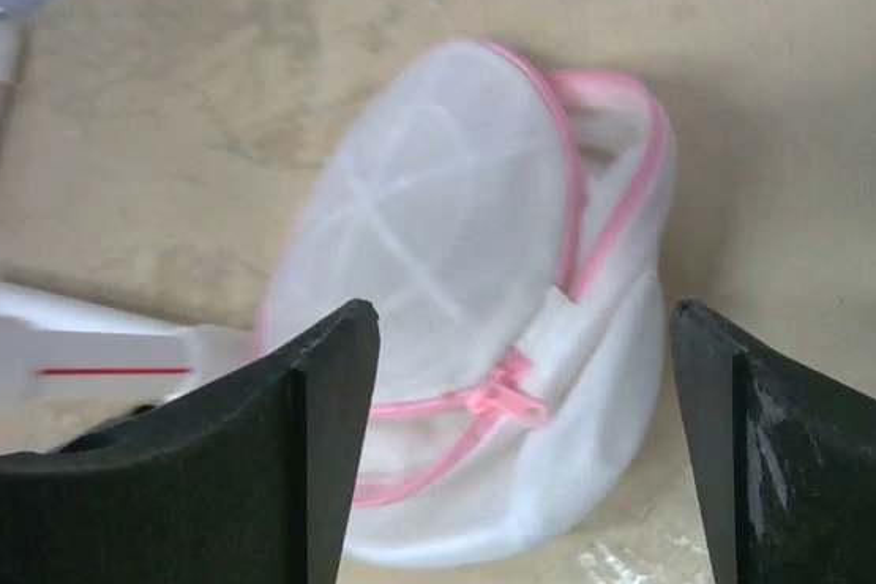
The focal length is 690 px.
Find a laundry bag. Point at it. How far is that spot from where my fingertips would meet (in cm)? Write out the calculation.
Where the fingertips would meet: at (523, 313), depth ~ 15.0 cm
Laundry bag: at (482, 217), depth ~ 23.3 cm
Forward = object depth - fingertip depth = 23.3 - 15.0 = 8.3 cm
Right of the fingertips ~ -1.5 cm
Down from the fingertips ~ -2.4 cm
Total distance = sqrt(forward**2 + right**2 + down**2) = sqrt(8.3**2 + (-1.5)**2 + (-2.4)**2) = 8.8 cm
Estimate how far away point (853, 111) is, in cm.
21.9
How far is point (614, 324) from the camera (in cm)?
20.8
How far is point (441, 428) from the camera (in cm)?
23.4
